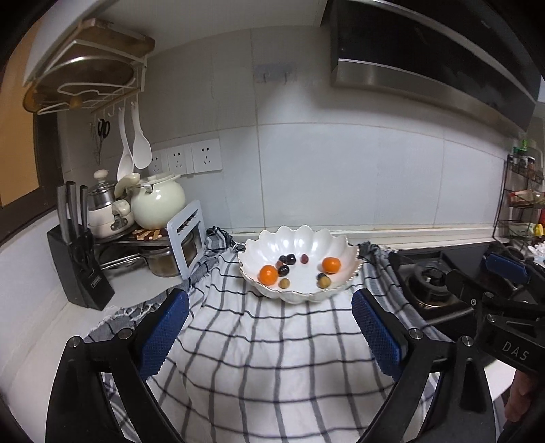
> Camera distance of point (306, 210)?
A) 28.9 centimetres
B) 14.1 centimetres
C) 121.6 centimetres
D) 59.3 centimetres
D
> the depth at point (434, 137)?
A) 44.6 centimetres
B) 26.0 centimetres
A
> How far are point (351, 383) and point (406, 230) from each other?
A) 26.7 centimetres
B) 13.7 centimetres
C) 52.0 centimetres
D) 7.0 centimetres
C
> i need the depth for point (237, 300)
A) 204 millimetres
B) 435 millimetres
B
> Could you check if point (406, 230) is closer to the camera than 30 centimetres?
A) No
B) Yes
A
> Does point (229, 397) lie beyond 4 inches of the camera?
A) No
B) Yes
B
